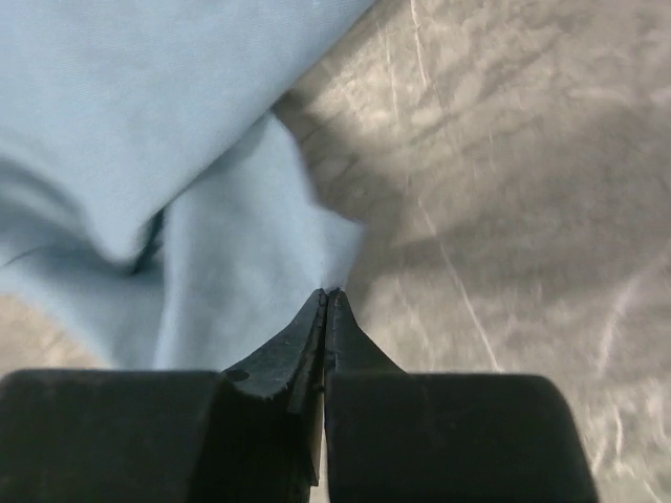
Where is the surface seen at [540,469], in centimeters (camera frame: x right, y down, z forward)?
(1.4, 1.6, 2.9)

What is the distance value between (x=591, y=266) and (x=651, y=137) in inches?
1.73

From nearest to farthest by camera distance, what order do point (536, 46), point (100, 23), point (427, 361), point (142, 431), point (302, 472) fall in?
point (142, 431) → point (302, 472) → point (536, 46) → point (100, 23) → point (427, 361)

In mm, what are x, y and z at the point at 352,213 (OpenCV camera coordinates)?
(3, -14, 156)

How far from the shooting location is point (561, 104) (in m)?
0.121

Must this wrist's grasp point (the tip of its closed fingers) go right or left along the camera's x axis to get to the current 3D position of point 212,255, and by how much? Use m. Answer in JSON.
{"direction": "left", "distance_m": 0.048}

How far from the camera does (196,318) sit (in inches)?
6.75

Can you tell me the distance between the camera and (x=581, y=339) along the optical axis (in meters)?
0.152

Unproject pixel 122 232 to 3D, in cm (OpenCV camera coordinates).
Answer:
(-9.2, -0.7, 17.0)

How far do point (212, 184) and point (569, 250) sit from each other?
132 millimetres

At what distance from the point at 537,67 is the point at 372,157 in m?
0.057

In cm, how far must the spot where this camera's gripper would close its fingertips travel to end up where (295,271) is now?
2.3

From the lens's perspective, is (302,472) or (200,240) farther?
(200,240)

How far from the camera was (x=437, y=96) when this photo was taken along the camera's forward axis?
0.427ft

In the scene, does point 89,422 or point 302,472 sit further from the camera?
point 302,472

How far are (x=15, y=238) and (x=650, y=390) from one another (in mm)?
269

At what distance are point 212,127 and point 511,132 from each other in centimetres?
9.8

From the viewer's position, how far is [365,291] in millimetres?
170

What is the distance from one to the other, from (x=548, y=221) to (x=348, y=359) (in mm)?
91

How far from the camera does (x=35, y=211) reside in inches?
7.28

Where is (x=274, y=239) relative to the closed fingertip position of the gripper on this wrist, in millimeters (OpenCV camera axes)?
(-22, -22, 15)

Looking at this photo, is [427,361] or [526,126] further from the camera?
[427,361]

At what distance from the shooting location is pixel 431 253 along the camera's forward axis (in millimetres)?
154

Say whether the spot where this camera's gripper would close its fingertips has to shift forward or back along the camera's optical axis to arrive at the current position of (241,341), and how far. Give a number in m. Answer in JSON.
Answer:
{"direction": "forward", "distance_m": 0.029}

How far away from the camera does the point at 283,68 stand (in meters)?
0.126

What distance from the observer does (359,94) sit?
0.137 m

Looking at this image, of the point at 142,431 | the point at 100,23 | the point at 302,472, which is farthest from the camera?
the point at 100,23
